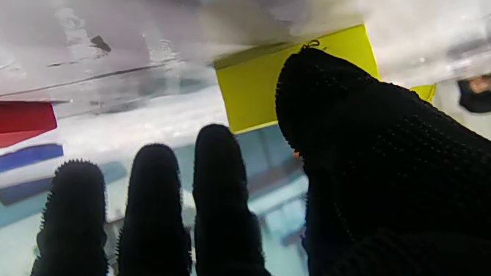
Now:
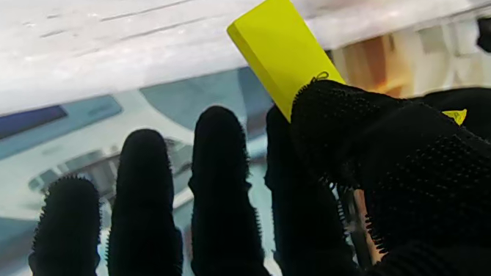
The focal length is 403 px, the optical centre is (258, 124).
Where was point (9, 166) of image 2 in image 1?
[15, 232]
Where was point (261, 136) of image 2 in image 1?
[260, 197]
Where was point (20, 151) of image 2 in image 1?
[27, 216]
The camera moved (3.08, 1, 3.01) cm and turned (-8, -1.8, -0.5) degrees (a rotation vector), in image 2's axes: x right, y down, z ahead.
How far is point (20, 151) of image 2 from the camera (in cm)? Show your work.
Match in image 1: (27, 216)
Lens distortion: small
Corrected for the turn = (27, 216) rotated by (8, 1.8, 0.5) degrees = (48, 155)
Parallax in x = 48 - 20 = 28 px
Pixels from centre = 48 - 258 = -210 px
Depth = (focal length * move right - pixels from centre * move ahead) / parallax = (403 * 3.08 - (-210) * 3.01) / 28 = (1241.24 - (-632.1)) / 28 = 1873.34 / 28 = 66.9 cm
